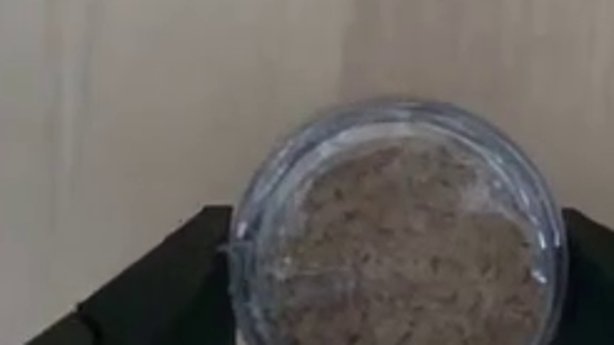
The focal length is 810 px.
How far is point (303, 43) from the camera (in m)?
0.147
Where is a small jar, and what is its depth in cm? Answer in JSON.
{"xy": [398, 248], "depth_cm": 8.6}
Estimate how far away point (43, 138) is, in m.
0.153
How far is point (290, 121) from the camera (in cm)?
14.7
